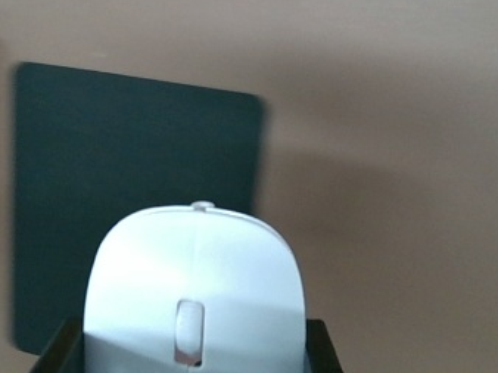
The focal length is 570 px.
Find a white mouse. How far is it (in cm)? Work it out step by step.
Pixel: (189, 326)
Edges: (86, 341), (304, 341)
Span in the image = 304 - 86 = 218 px
Actual span ≈ 5.7 cm
Depth = focal length * actual span / span in the image = 570 * 5.7 / 218 = 14.9 cm
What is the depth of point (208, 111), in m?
0.336
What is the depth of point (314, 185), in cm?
33.5
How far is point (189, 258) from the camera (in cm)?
14.7
